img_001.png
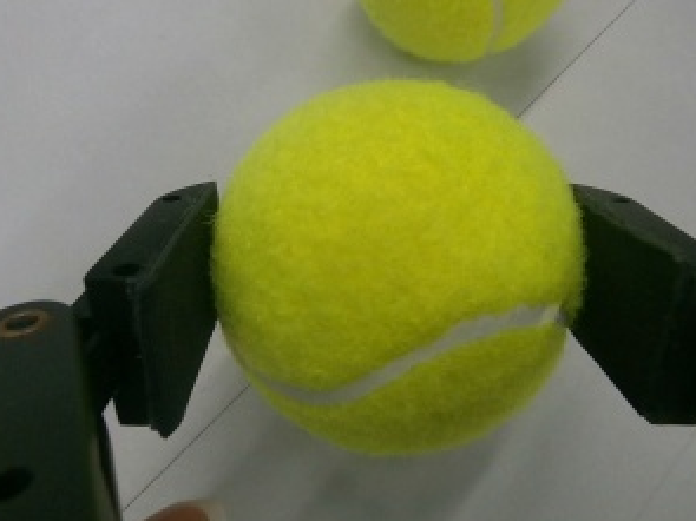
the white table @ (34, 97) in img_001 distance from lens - 0.157 meters
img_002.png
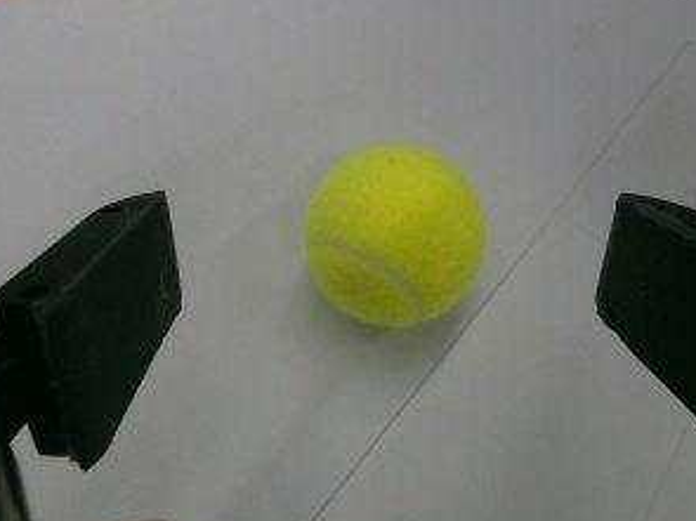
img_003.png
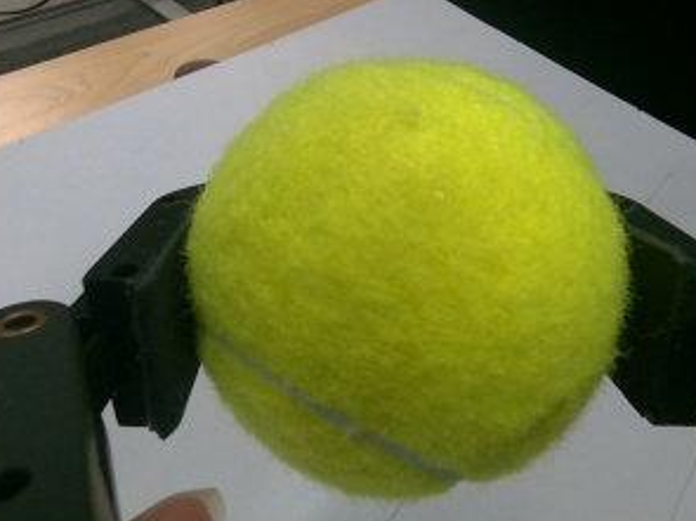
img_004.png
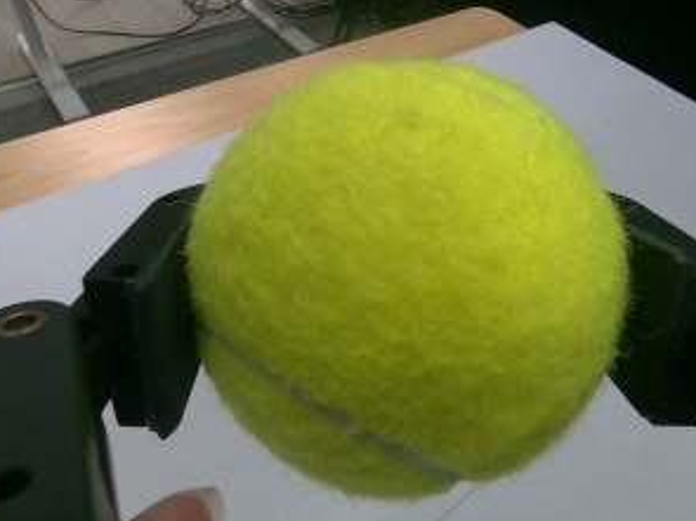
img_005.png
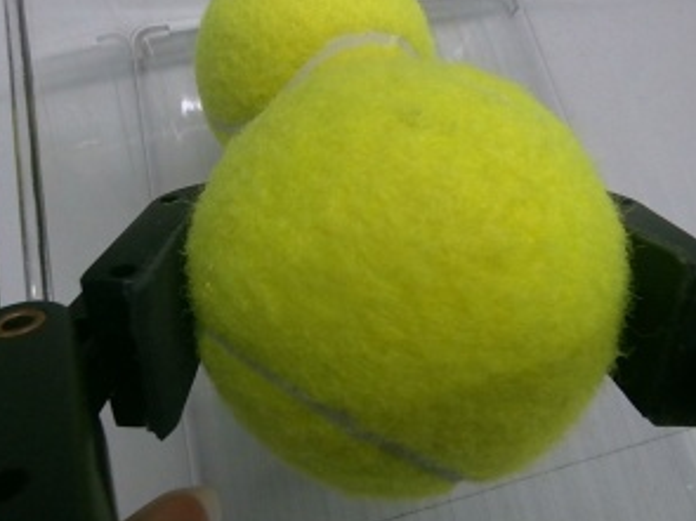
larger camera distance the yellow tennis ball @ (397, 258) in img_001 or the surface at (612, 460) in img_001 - the surface at (612, 460) in img_001
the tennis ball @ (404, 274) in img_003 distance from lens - 0.065 meters
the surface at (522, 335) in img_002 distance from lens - 0.214 meters
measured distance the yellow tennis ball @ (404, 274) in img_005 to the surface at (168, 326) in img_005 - 0.041 meters
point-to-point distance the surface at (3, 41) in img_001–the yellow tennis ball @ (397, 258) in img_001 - 0.162 meters
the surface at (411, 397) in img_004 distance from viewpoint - 0.067 meters
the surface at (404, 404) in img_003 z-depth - 0.067 meters
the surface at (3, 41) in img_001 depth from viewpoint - 0.164 meters
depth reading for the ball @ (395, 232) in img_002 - 0.162 meters
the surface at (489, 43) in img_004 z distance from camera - 0.580 meters
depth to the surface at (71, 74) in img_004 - 1.609 meters
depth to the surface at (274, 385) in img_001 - 0.087 meters
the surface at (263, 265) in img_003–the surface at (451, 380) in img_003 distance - 0.030 meters
